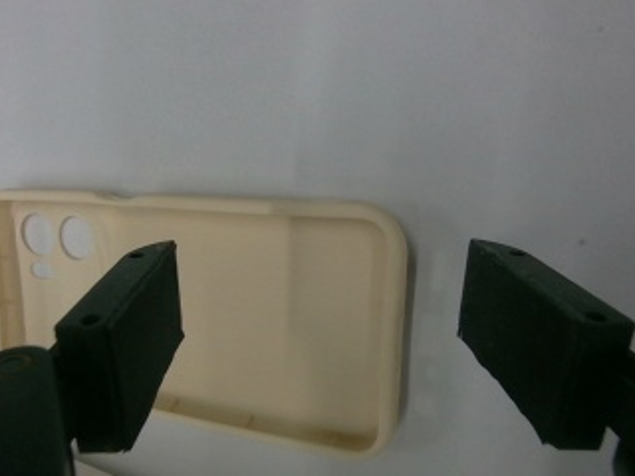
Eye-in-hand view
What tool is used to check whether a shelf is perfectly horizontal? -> A spirit level
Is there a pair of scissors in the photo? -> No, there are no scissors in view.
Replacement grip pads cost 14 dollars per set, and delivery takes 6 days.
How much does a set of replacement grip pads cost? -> A set of replacement grip pads costs 14 dollars.
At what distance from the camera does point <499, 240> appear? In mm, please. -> 131 millimeters
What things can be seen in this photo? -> A cream phone case and the black gripper fingers are in view.
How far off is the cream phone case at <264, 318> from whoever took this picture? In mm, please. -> 156 millimeters
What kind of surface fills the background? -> It is a plain, pale grey surface.
